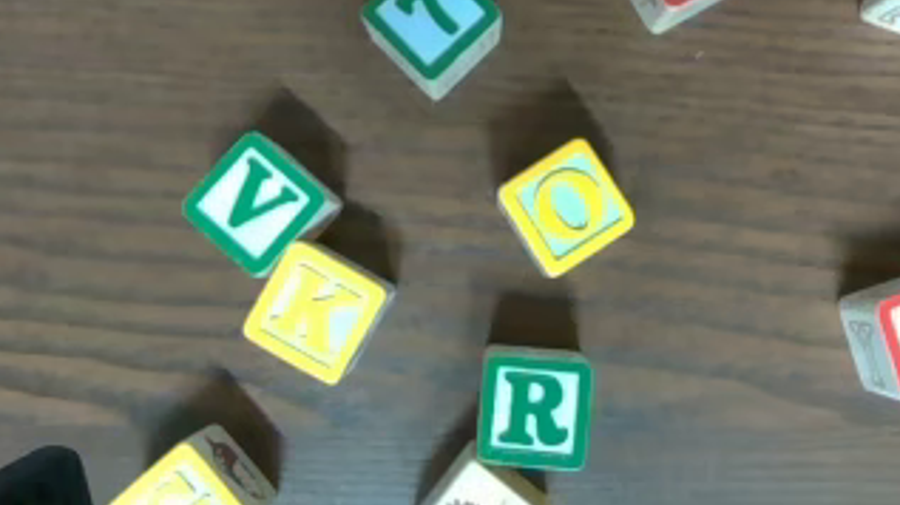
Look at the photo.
[INFO] the yellow cube at pixel [563, 202] width, estimated: 3cm
[INFO] the yellow cube at pixel [563, 202] camera depth: 26cm
